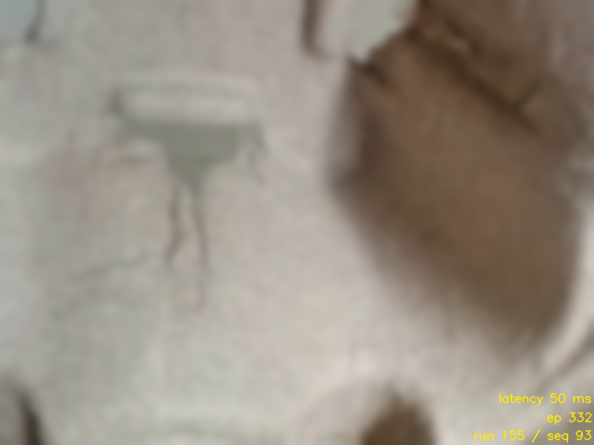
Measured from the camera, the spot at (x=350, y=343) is 0.089m away.
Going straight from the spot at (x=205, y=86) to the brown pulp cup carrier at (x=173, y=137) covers 0.008m.
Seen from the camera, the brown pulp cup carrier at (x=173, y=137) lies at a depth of 0.094m.
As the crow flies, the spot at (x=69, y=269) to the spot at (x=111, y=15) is 0.032m.
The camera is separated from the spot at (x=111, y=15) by 0.084m.
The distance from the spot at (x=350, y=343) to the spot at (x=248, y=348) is 0.013m.
